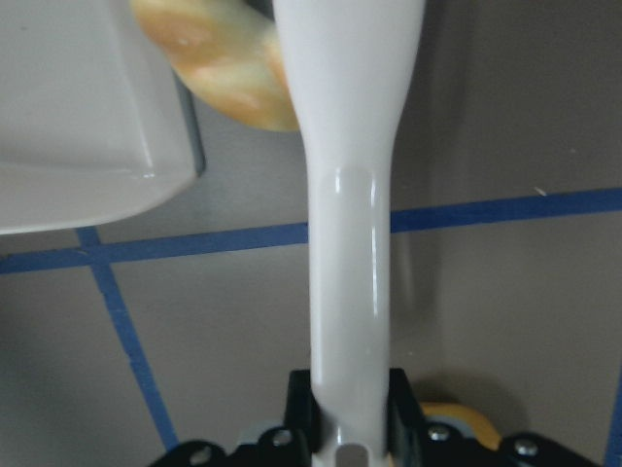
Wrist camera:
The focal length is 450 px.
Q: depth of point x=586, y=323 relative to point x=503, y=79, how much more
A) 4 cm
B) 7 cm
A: A
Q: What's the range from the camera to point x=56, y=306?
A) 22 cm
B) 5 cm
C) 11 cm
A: A
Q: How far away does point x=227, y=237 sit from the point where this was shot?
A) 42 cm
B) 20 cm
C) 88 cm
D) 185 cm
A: B
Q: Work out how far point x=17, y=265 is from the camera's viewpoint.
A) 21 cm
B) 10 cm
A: A
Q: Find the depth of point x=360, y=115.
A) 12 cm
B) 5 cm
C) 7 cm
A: A
